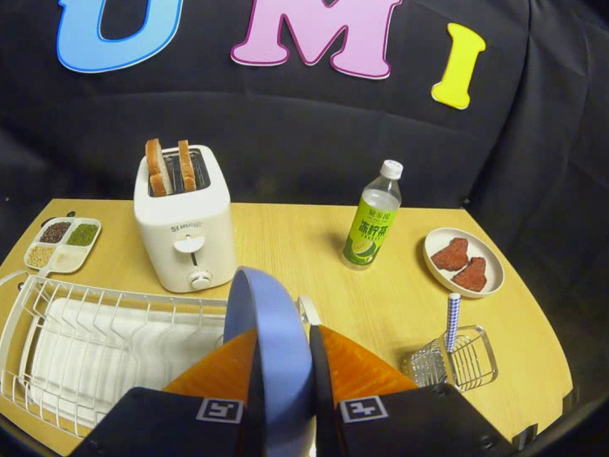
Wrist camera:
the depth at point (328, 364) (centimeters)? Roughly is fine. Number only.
10

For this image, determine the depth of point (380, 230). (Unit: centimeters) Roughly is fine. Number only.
40

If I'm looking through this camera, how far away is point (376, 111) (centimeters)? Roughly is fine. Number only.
55

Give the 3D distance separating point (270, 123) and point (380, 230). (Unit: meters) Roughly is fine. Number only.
0.33

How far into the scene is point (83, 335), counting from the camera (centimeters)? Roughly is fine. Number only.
26

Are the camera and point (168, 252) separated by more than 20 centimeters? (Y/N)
Y

